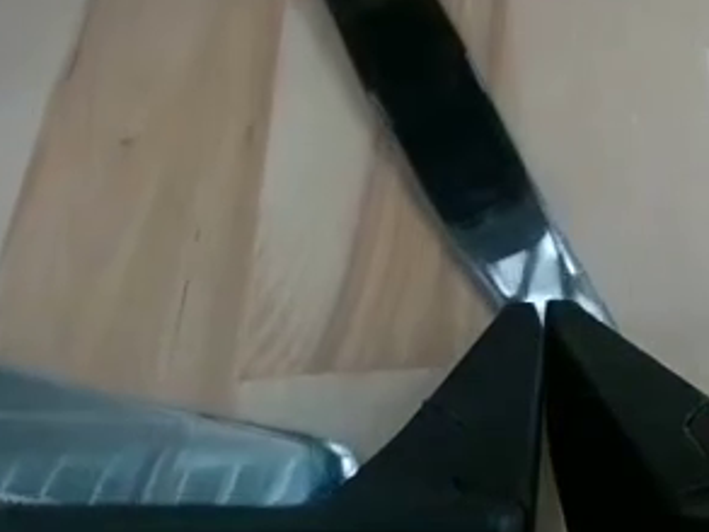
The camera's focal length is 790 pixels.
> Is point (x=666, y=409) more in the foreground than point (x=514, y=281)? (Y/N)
Y
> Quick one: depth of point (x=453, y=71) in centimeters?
11.9
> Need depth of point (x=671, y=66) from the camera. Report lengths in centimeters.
11.4
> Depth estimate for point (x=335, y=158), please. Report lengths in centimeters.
12.1
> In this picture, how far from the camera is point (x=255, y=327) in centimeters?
11.4
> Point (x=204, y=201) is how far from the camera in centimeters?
12.2
